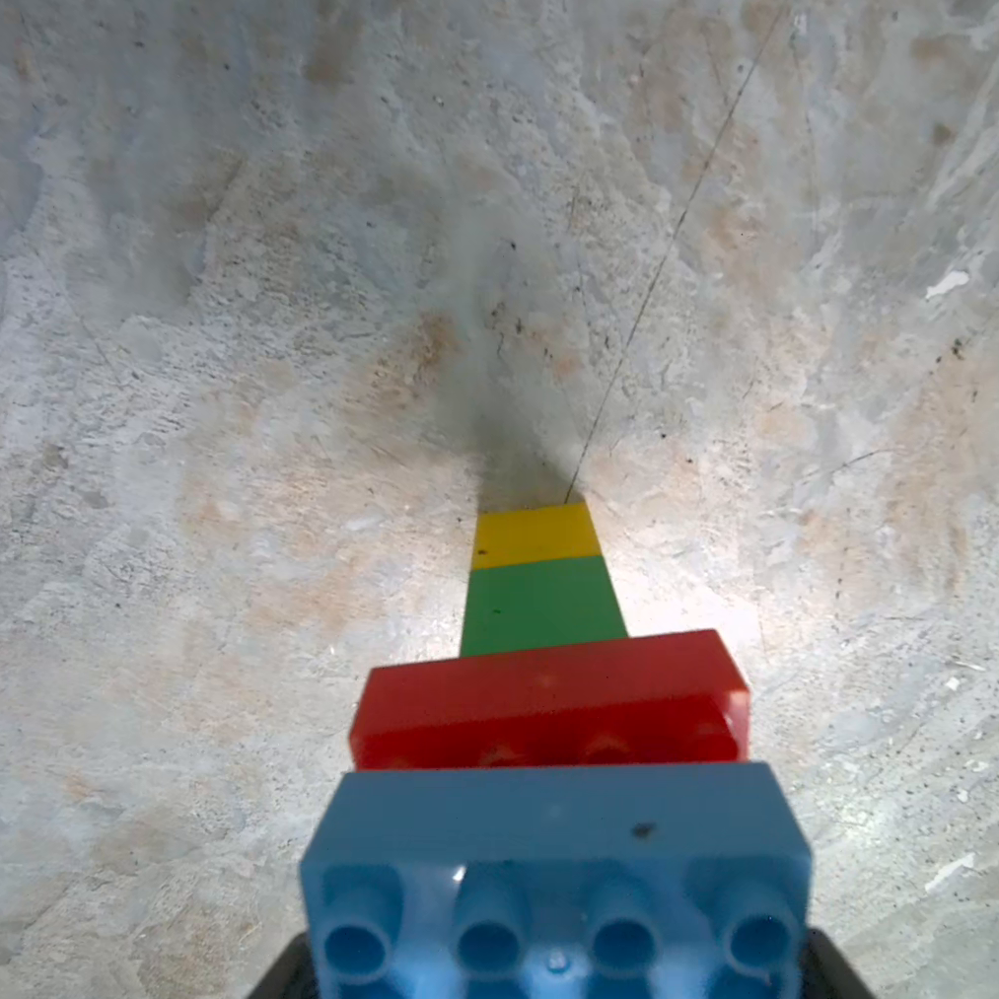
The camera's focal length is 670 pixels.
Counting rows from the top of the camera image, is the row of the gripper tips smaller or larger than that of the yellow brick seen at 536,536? Larger.
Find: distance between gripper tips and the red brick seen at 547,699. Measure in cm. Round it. 3 cm.
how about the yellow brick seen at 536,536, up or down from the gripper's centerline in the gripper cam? Up.
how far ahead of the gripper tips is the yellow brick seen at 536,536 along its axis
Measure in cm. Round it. 10 cm.
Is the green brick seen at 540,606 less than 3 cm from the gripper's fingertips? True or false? False.
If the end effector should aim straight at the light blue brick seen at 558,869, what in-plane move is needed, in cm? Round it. 0 cm to the left / 2 cm up.
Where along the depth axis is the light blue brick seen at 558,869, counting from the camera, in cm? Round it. 8 cm.
